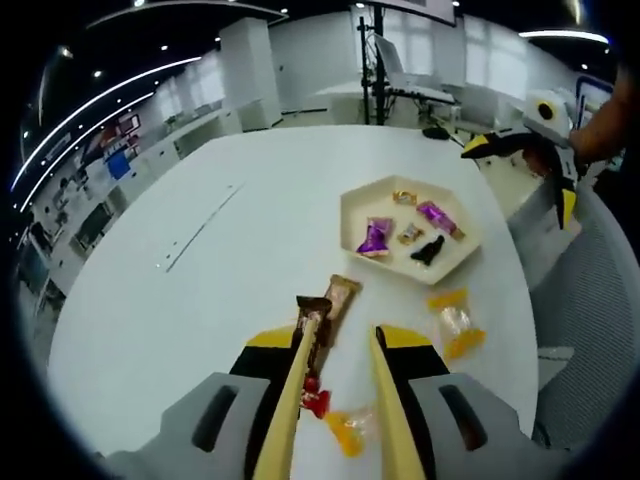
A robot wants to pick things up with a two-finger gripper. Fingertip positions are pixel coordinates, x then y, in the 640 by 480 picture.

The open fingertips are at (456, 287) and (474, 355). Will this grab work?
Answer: Yes

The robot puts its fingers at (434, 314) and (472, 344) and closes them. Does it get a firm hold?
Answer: No

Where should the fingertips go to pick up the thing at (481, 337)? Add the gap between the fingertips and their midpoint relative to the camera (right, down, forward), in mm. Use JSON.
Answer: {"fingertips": [[430, 337], [474, 321]], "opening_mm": 58, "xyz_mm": [128, 100, 186]}

